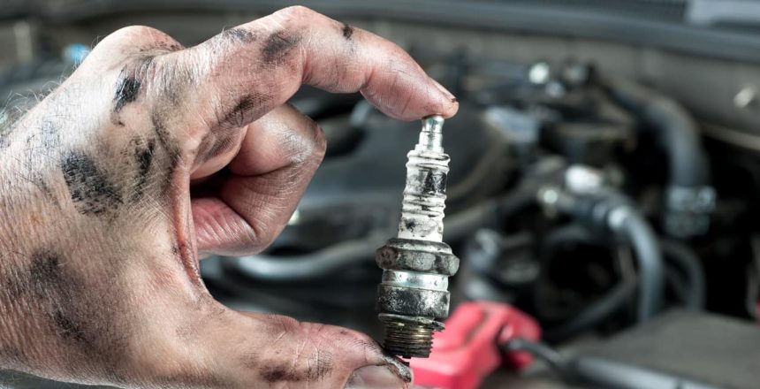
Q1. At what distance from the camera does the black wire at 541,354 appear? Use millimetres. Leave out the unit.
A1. 987

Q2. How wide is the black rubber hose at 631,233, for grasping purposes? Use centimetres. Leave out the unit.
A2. 2.7

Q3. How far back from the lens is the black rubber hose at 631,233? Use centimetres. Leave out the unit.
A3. 114.2

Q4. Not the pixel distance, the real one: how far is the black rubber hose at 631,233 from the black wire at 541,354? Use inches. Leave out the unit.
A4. 8.0

